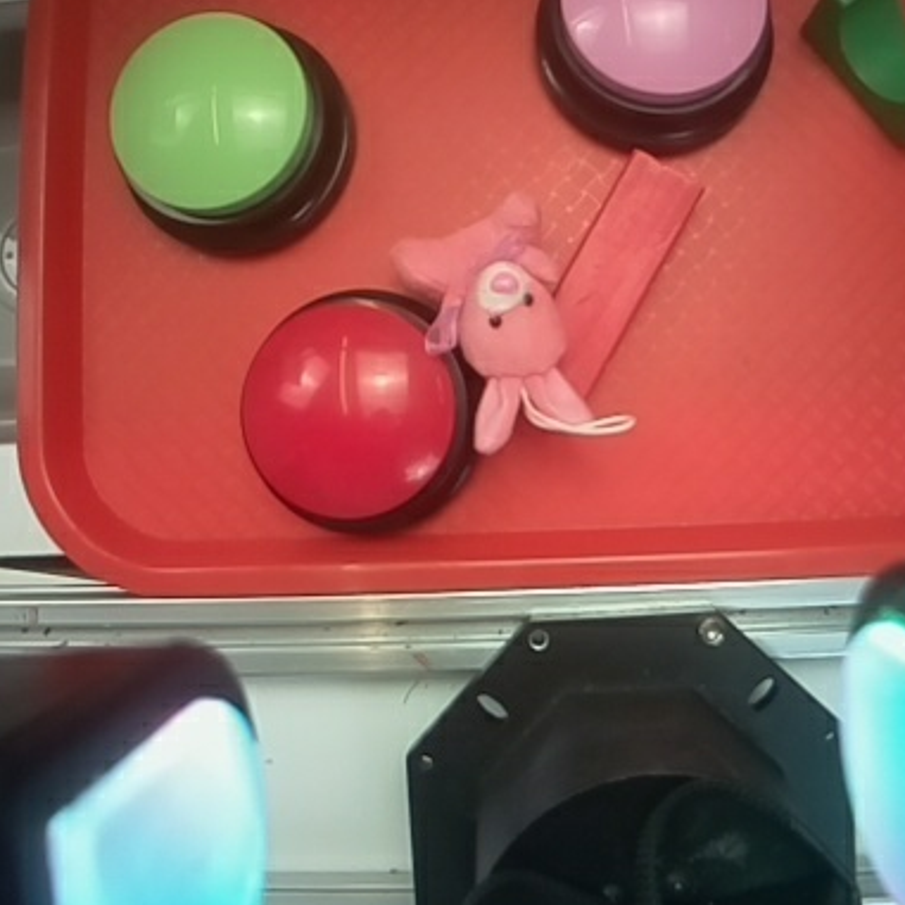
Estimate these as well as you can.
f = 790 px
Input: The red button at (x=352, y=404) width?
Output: 73 millimeters
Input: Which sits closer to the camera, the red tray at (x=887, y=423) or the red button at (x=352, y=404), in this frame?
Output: the red button
